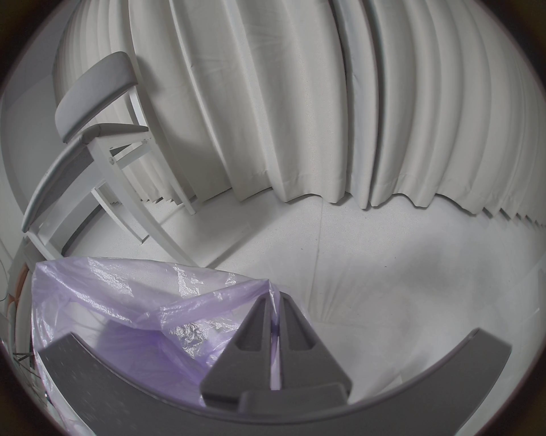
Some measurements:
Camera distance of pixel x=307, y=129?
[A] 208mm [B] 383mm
[B]
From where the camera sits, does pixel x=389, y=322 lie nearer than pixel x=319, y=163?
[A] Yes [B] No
[A]
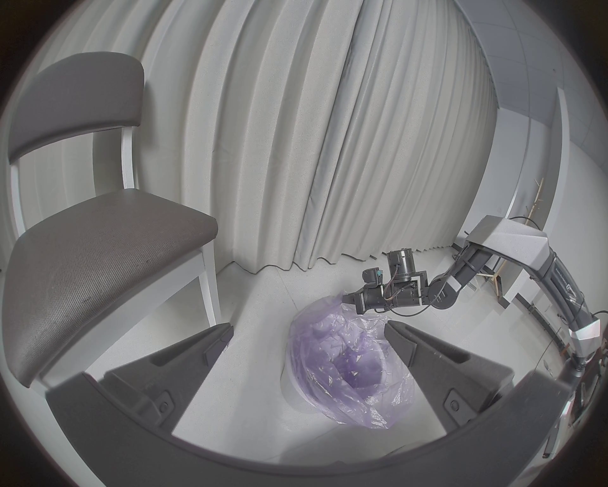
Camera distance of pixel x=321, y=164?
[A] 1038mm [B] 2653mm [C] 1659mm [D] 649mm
[D]
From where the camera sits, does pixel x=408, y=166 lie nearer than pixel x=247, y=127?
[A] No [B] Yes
[A]
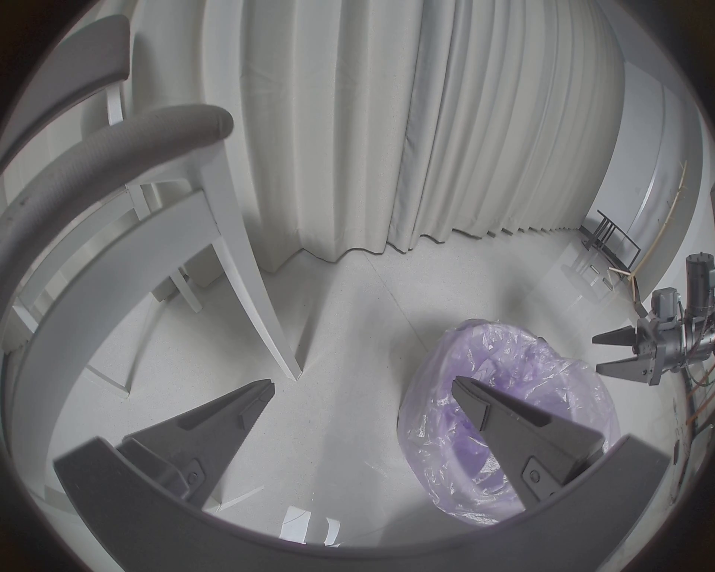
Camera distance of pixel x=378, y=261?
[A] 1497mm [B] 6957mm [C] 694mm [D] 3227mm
[C]
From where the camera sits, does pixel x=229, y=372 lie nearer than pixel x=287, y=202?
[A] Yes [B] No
[A]
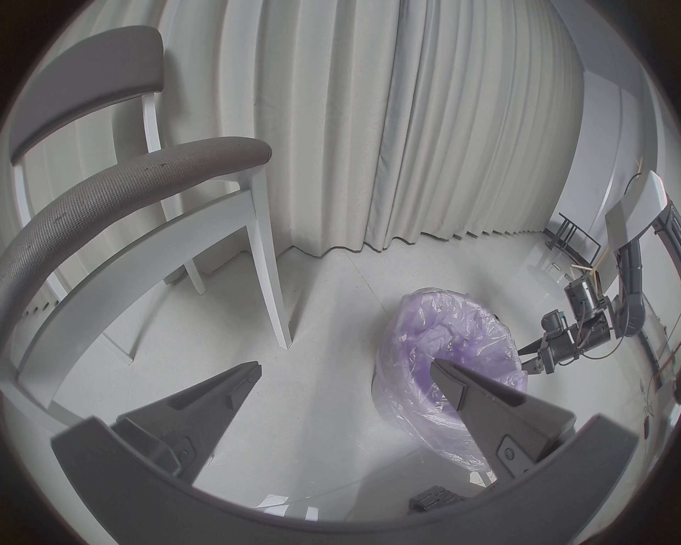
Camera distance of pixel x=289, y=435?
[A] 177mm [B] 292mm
[B]
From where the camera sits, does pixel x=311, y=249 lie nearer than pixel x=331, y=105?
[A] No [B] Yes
[A]
